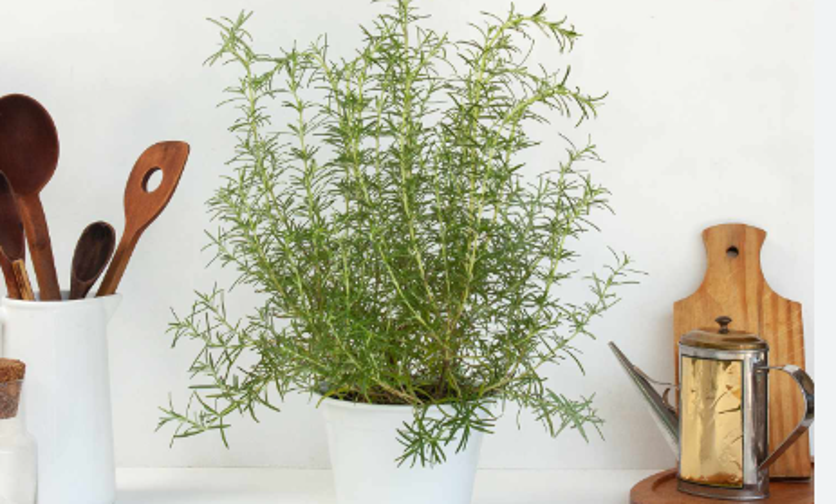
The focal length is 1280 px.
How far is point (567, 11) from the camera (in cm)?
146.6
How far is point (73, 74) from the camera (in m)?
1.488
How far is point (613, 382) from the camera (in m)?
1.484
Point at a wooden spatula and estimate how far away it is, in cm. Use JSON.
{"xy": [145, 203], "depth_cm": 135.9}
